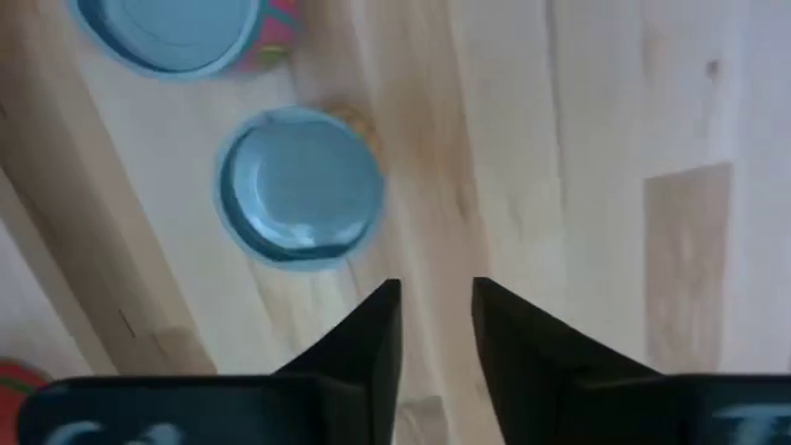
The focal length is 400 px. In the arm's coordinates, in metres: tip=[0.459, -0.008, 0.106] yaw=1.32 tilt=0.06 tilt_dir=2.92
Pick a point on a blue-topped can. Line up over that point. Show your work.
Blue-topped can: pixel (300, 187)
Going straight down, the gripper lands at: (419, 205)
Error right in the image: about -0.049 m
Error up in the image: about 0.021 m
Image right, in the arm's axes = (cos(yaw), sin(yaw)) = (cos(1.32), sin(1.32)) = (0.248, 0.969)
Image up, in the arm's axes = (-sin(yaw), cos(yaw)) = (-0.969, 0.248)
Move = error right * image right + error up * image up = -0.049 * (0.248, 0.969) + 0.021 * (-0.969, 0.248) = (-0.033, -0.042) m
New position = tip + move = (0.459, -0.008) + (-0.033, -0.042) = (0.426, -0.050) m
Length of the move = sqrt((-0.033)^2 + (-0.042)^2) = 0.053 m
Already lined up (within 0.02 m)? 0.053 >= 0.02, so no
